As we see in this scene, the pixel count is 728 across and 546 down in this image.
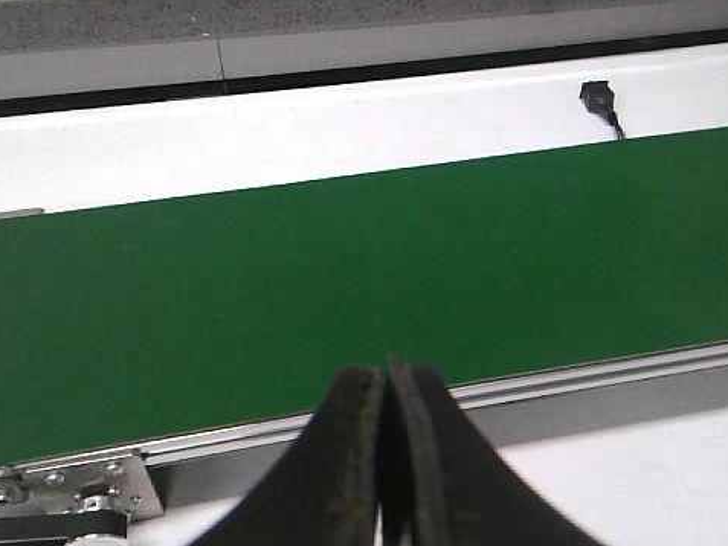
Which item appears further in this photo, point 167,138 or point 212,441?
point 167,138

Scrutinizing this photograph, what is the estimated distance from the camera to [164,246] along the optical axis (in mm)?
405

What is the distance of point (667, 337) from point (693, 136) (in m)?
0.16

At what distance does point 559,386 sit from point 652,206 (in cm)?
12.9

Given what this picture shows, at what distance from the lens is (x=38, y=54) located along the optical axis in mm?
545

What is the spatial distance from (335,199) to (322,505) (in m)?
0.35

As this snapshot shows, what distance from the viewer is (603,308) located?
1.237 feet

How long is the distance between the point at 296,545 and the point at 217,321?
1.022 feet

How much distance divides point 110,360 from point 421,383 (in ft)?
0.93

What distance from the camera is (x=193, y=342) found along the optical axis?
0.37 meters

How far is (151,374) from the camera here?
35.5 centimetres

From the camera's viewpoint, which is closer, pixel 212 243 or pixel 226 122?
pixel 212 243

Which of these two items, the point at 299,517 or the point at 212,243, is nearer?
the point at 299,517

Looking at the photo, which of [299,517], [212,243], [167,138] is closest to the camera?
[299,517]

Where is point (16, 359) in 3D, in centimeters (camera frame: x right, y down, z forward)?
(-16.3, 4.0, 36.1)

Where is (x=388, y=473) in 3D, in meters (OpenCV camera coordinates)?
(0.003, 0.028, 0.105)

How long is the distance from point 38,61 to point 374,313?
1.133 ft

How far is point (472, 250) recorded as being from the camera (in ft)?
1.32

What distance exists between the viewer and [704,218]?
415 mm

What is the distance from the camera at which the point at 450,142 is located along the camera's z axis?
56.0 cm

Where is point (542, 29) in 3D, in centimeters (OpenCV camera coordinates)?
(14.5, -19.8, 60.0)

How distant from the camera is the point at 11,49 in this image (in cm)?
53.2

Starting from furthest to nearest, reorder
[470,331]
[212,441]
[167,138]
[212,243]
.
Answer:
[167,138] > [212,243] > [470,331] > [212,441]
